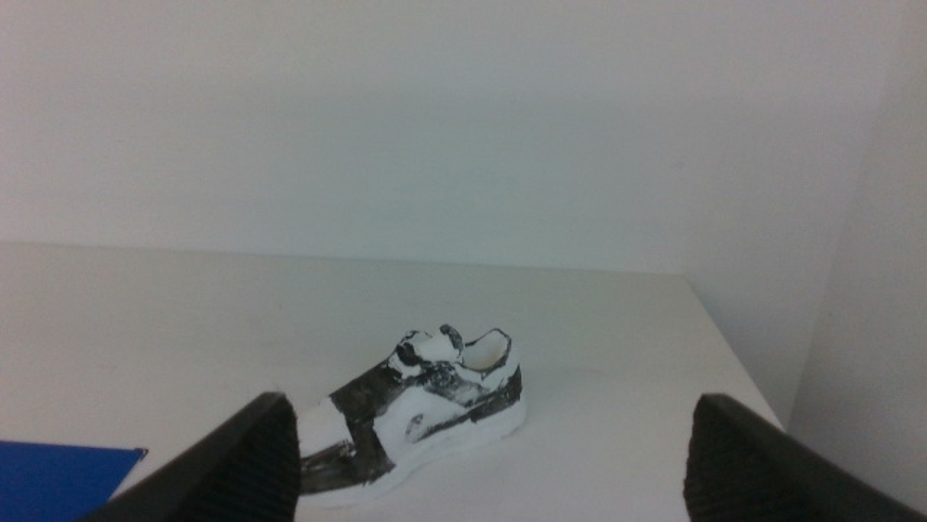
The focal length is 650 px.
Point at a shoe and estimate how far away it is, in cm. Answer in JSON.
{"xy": [420, 402], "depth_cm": 36.0}
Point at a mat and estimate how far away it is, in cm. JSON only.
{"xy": [65, 479], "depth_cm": 37.1}
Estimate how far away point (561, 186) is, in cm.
63.8
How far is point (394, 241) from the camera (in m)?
0.665
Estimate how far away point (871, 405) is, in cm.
58.8
